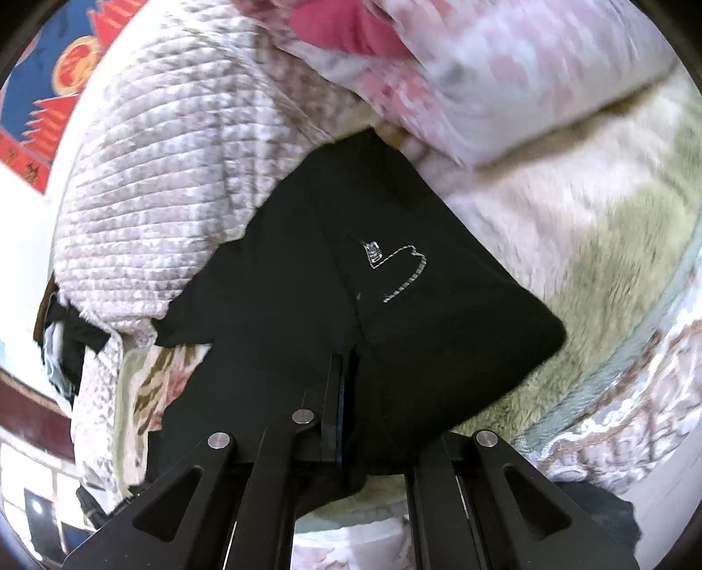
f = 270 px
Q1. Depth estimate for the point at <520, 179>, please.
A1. 13.8 centimeters

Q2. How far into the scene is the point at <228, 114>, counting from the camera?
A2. 37.5 centimeters

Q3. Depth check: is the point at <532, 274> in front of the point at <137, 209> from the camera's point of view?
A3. yes

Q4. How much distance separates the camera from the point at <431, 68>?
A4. 10.9 centimeters

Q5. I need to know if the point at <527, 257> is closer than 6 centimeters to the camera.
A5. no

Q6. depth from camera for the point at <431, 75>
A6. 11.5 centimeters

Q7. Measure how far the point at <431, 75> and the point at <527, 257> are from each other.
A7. 11.2 centimeters

